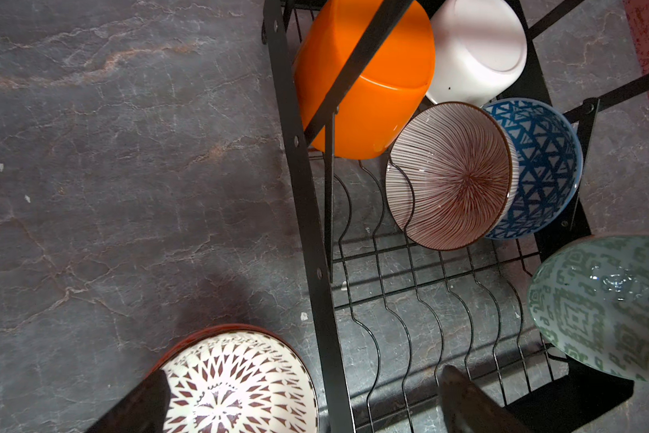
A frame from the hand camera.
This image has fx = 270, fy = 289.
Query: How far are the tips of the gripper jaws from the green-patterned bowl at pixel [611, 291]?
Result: Distance is 30.9 centimetres.
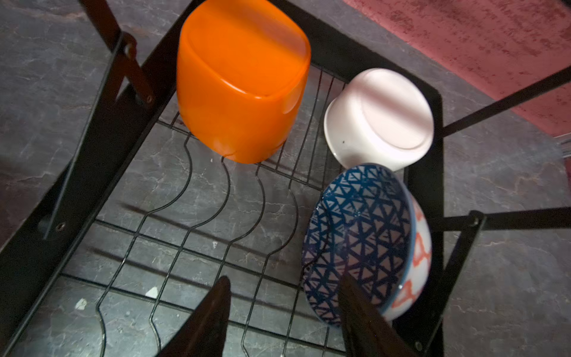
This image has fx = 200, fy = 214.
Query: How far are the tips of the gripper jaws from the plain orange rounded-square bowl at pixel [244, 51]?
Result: Distance is 13.8 centimetres.
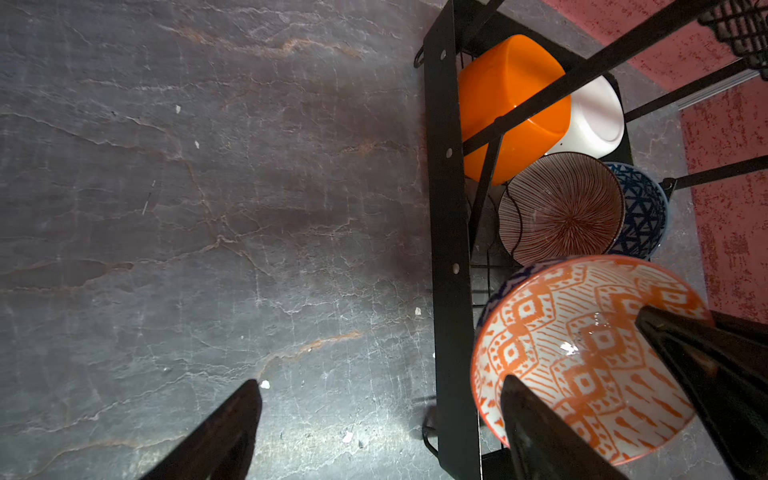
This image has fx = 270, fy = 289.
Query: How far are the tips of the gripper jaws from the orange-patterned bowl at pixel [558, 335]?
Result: Distance is 14.8 centimetres.
